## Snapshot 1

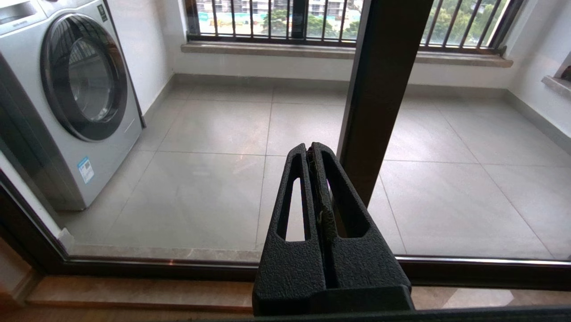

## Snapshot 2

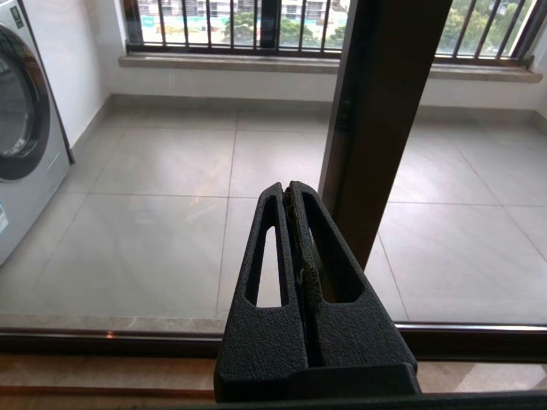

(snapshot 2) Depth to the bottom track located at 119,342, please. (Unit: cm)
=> ~100.7 cm
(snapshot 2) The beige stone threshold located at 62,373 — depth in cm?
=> ~94.3 cm
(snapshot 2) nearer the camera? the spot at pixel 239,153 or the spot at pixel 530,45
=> the spot at pixel 239,153
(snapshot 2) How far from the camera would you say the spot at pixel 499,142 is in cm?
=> ~206.2 cm
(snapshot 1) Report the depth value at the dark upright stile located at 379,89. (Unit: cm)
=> ~54.5 cm
